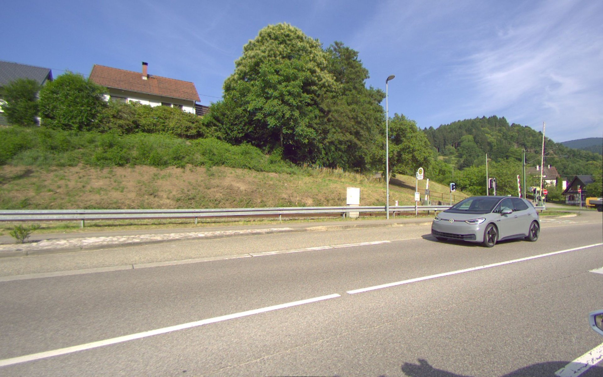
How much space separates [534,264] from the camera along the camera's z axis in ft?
22.3

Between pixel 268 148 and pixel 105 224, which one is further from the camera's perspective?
pixel 268 148

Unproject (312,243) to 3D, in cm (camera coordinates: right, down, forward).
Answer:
(24, 145, 899)

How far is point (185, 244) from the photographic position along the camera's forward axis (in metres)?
8.34

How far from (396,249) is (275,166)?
22049 mm

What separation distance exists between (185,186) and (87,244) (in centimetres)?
1572

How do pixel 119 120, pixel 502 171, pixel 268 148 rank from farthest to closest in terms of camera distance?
pixel 502 171, pixel 268 148, pixel 119 120

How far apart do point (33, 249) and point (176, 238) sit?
10.8 feet

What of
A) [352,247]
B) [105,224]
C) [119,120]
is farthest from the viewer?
[119,120]

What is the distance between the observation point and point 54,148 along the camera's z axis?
2273 centimetres

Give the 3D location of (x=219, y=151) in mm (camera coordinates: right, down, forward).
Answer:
(-7459, -3312, 27302)

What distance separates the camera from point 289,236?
1025 cm

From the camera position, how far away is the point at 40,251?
282 inches

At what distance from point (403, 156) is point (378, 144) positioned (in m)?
3.41

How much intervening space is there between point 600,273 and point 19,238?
13.5m

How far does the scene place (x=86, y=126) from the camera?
26.4 m

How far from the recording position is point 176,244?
829 centimetres

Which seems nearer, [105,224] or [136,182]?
[105,224]

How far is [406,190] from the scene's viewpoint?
38822 millimetres

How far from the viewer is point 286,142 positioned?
36.5 metres

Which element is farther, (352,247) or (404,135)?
(404,135)

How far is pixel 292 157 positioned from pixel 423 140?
1680cm

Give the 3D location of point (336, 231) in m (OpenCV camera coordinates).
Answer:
(1.26, 1.49, 11.80)
